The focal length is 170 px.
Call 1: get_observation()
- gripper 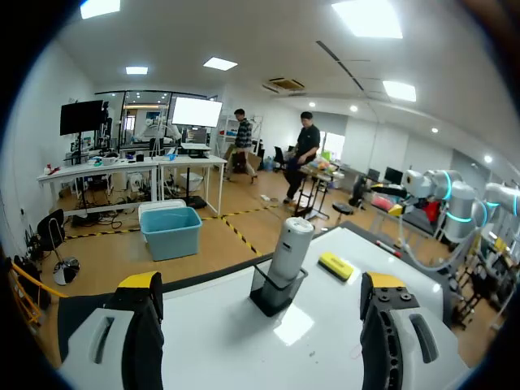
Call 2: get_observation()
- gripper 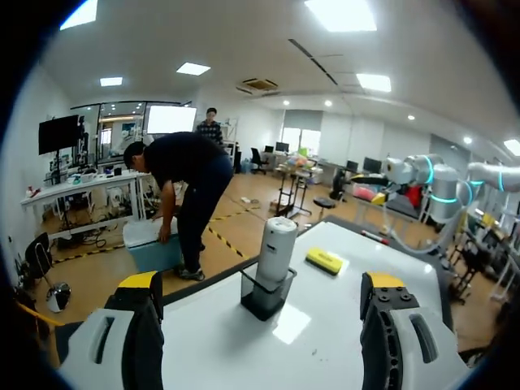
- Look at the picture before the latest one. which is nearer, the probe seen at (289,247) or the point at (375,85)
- The probe seen at (289,247)
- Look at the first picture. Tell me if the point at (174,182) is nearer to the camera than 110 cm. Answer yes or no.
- No
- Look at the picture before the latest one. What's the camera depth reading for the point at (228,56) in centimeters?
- 227.7 cm
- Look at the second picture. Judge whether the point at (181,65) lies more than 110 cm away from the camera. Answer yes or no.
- Yes
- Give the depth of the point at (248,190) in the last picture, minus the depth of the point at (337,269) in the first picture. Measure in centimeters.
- 332.9 cm
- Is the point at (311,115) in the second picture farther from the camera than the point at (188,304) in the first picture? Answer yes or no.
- Yes
